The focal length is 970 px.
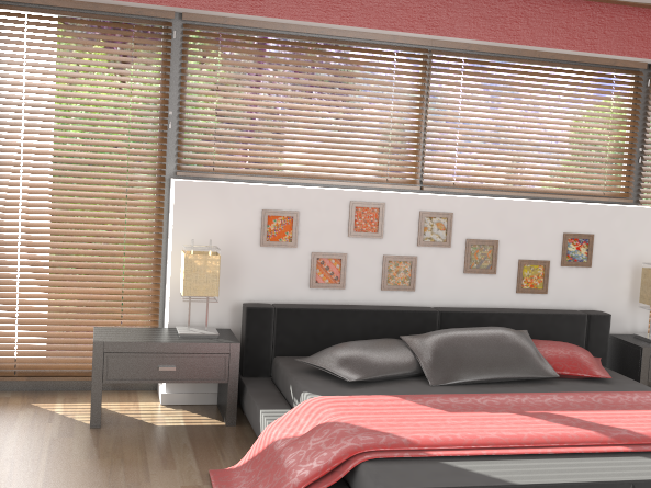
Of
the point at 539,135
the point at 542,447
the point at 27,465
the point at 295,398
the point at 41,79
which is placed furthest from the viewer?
the point at 539,135

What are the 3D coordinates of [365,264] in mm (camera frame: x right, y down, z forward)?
(223, 117, 5447)

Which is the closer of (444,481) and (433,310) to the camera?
(444,481)

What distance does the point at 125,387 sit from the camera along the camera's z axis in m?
5.53

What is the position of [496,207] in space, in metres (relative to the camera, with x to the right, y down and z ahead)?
(0.99, -0.21, 5.59)

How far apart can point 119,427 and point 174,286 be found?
2.66ft

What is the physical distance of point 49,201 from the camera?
5.31m

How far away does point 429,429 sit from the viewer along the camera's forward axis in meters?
3.70

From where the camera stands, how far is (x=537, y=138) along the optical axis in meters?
5.89

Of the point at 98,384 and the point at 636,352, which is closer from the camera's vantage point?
the point at 98,384

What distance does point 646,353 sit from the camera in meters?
5.40

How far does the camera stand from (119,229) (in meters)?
5.40

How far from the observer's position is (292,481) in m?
3.50

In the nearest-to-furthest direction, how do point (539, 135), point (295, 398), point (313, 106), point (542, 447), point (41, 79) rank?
point (542, 447)
point (295, 398)
point (41, 79)
point (313, 106)
point (539, 135)

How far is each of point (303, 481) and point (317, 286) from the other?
2030mm

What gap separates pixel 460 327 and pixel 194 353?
59.4 inches

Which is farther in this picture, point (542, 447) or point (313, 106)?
point (313, 106)

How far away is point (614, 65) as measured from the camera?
5.94 m

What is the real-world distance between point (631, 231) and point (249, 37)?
2537 mm

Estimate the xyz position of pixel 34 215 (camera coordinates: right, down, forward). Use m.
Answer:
(-1.55, -0.15, 5.33)

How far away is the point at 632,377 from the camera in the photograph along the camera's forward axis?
5483 millimetres

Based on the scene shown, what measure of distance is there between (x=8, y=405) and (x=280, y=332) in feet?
4.69

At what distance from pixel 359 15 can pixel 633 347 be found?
2.44 meters
